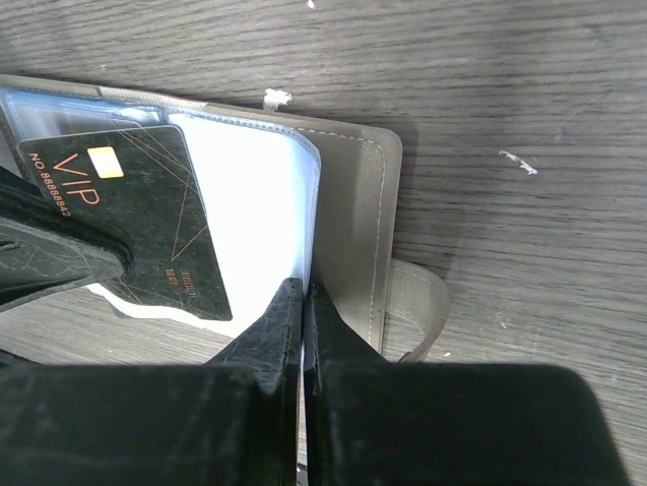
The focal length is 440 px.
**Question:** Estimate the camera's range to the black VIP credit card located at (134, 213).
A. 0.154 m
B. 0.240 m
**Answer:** A

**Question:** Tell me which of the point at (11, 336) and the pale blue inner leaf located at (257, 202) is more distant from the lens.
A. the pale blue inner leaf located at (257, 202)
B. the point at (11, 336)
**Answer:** B

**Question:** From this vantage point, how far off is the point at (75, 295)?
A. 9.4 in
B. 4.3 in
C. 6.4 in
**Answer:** A

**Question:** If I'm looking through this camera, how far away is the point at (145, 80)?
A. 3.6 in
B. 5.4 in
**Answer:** B

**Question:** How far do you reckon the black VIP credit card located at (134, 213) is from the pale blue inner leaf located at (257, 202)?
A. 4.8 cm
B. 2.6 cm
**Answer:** A

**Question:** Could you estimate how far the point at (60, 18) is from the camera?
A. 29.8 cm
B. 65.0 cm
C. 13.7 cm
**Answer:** C

